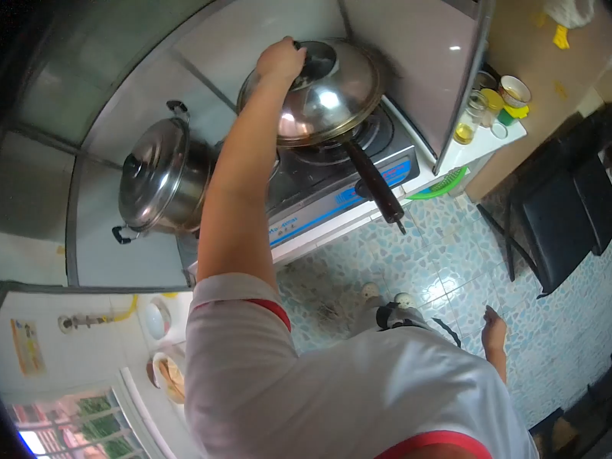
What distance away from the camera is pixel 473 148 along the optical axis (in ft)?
1.68

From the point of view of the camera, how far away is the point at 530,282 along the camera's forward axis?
3.008ft

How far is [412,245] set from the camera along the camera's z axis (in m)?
1.24

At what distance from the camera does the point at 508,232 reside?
3.186 feet

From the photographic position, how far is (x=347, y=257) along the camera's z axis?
1.36 meters

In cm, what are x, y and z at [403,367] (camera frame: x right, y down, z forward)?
(10.1, 14.5, 20.3)

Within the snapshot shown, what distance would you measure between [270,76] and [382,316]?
0.49 metres

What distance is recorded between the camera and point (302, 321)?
1.39m

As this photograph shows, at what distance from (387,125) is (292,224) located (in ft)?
1.11

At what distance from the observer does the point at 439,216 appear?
118.8 cm

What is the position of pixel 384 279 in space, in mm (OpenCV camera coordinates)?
(452, 285, 1291)

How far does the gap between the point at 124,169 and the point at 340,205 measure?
1.788 ft

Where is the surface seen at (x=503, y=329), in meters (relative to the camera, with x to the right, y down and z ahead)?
(0.433, 0.218, 0.351)

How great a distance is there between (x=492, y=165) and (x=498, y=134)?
410 mm

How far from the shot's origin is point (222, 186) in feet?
0.78

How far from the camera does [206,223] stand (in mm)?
226
